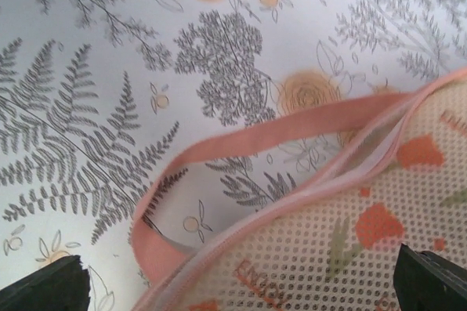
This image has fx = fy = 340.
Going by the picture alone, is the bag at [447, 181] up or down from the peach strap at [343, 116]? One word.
down
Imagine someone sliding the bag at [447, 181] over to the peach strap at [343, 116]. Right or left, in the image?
left
